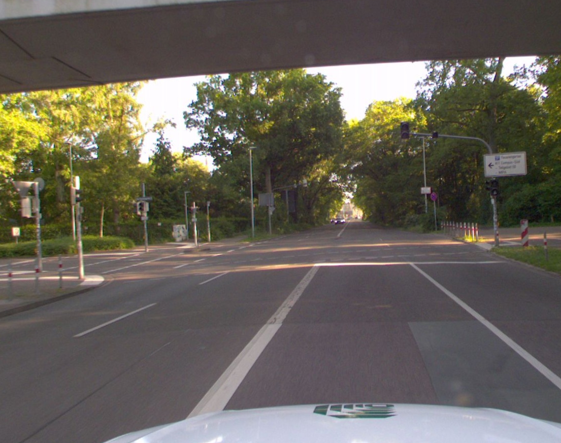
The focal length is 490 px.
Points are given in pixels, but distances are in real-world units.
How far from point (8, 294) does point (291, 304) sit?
8.62 m

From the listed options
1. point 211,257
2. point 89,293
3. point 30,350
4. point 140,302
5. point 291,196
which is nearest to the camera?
point 30,350

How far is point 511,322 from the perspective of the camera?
6544mm

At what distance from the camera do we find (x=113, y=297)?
1283cm

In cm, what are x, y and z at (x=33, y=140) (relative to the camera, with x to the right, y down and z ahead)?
(-1714, -570, 3781)

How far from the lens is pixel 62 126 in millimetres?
50804

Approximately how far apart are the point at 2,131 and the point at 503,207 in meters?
40.4

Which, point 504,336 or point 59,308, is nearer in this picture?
point 504,336

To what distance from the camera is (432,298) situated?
28.7ft

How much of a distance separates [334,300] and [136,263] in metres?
18.2

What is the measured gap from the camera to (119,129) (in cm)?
4443

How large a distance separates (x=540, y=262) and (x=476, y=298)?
5.97 m

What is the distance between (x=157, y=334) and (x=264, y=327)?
62.1 inches

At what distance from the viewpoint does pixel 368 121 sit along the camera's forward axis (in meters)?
68.0

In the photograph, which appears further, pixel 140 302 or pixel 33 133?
pixel 33 133

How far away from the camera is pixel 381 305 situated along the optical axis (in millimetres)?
8332

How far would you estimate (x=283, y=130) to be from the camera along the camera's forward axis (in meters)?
55.8

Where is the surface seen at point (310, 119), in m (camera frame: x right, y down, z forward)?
(3.55, -10.59, 51.66)

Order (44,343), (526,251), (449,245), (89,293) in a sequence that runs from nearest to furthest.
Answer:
(44,343), (89,293), (526,251), (449,245)

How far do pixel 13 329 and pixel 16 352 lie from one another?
97.7 inches

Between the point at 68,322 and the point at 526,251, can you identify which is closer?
the point at 68,322

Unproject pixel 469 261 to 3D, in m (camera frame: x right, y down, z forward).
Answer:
(6.34, 1.32, 15.60)

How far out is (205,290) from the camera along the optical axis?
12187 mm
